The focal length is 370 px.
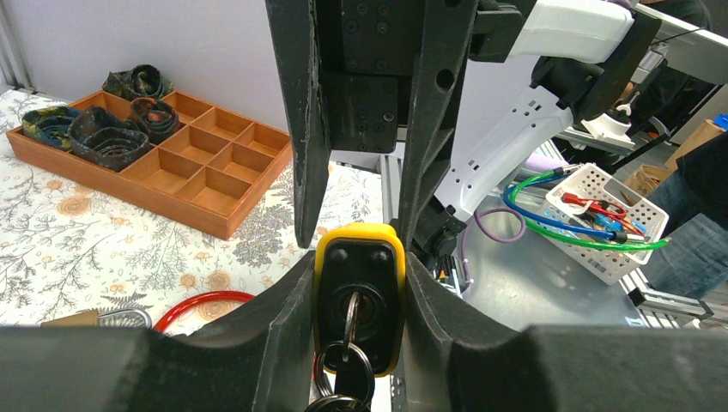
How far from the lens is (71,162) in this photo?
0.527 metres

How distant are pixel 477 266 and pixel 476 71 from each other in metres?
0.373

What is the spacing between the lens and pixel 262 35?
670mm

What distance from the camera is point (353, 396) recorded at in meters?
0.105

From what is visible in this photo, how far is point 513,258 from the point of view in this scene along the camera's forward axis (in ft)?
2.325

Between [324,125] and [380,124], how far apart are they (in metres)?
0.034

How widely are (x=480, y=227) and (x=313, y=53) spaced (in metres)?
0.627

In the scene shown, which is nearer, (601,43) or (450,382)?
(450,382)

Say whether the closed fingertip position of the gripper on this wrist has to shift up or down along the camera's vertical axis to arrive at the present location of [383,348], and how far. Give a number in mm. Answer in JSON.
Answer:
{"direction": "down", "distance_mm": 25}

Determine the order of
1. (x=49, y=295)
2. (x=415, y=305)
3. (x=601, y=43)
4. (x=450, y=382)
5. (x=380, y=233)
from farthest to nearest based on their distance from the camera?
(x=49, y=295) > (x=601, y=43) > (x=380, y=233) > (x=415, y=305) > (x=450, y=382)

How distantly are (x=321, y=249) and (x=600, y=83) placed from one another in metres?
0.438

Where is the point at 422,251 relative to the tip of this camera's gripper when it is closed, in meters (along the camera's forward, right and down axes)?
(0.394, 0.086, 0.042)

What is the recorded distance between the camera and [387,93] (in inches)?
7.73

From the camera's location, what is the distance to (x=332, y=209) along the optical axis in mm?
668

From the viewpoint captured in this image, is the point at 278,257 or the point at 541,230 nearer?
the point at 278,257

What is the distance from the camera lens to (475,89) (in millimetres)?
736

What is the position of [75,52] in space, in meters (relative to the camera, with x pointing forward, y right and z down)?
(0.684, -0.543, -0.294)

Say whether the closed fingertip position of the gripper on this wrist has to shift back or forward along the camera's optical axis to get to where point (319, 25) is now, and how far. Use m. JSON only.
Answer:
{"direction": "forward", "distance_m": 0.028}

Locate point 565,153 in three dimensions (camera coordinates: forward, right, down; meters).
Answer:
(1.333, 0.725, -0.206)

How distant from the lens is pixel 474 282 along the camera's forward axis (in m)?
0.633

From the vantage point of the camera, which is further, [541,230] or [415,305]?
[541,230]

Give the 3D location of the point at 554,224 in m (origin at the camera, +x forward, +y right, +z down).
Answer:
(0.724, 0.371, 0.029)

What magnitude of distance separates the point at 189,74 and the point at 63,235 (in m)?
0.381

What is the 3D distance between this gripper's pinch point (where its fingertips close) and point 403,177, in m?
0.042

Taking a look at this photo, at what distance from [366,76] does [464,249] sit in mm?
552

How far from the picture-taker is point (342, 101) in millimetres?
202

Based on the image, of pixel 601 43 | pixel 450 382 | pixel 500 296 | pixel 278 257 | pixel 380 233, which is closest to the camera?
pixel 450 382
